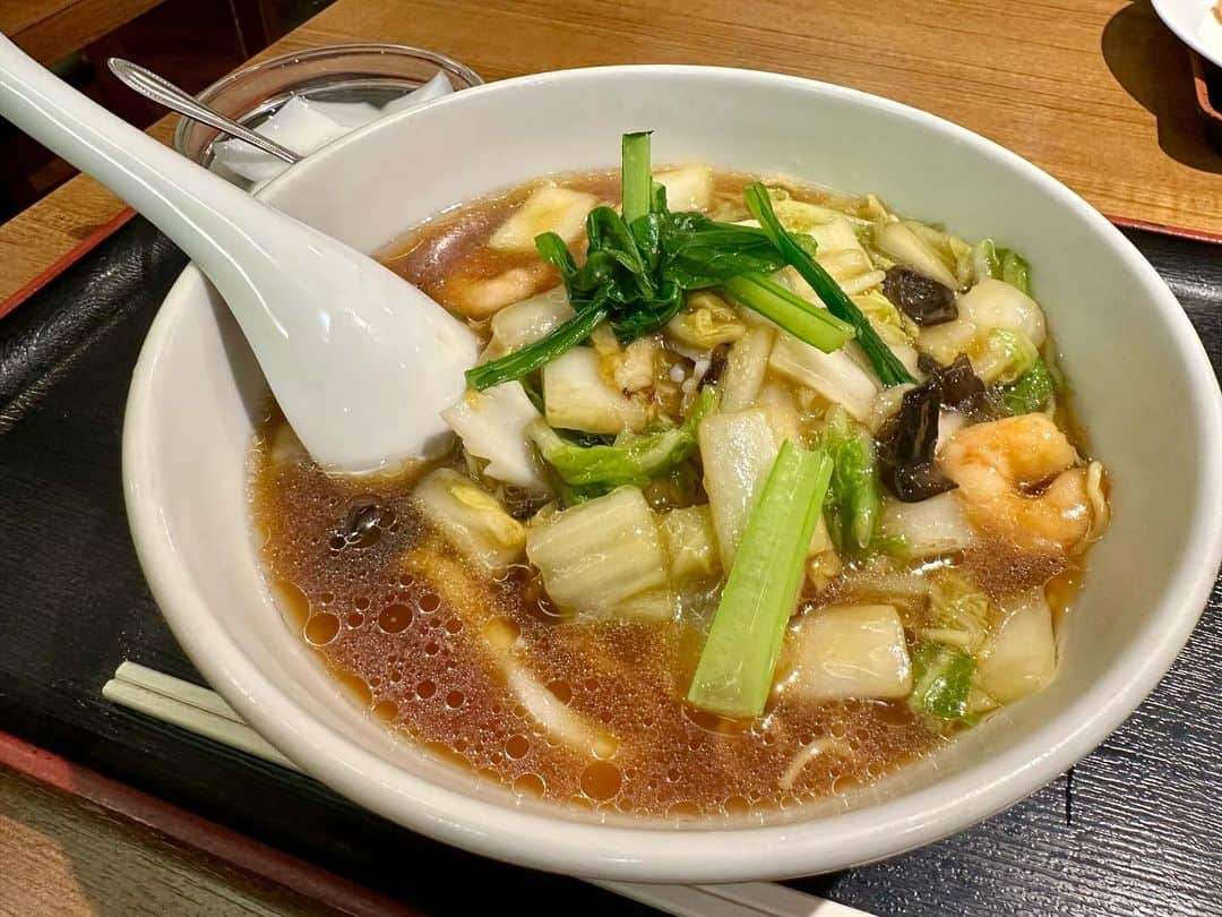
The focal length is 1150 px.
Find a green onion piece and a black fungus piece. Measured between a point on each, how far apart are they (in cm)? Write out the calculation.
Green onion piece: at (763, 589), depth ≈ 21.8 cm
Black fungus piece: at (914, 447), depth ≈ 24.1 cm
Difference across the image ≈ 4.4 cm
Depth difference = 24.1 - 21.8 = 2.3 cm
Distance = √(difference across the image² + depth difference²) = √(4.4² + 2.3²) = 5.0 cm
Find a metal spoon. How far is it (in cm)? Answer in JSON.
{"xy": [189, 106], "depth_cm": 34.2}
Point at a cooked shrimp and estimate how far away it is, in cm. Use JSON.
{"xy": [1010, 479], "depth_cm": 24.9}
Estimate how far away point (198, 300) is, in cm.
24.4
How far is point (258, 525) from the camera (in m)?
0.250
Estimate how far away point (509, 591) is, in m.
0.244
